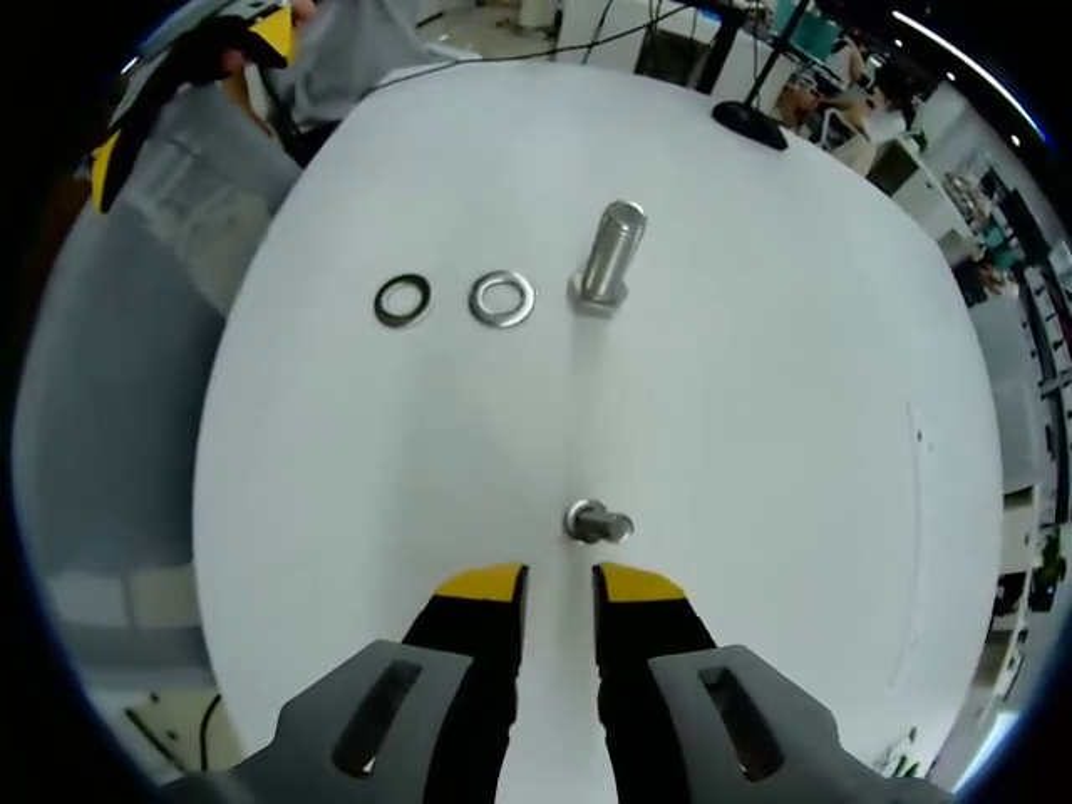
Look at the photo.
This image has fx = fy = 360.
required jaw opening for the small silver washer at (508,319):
4 centimetres.
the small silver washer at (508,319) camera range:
18 centimetres.
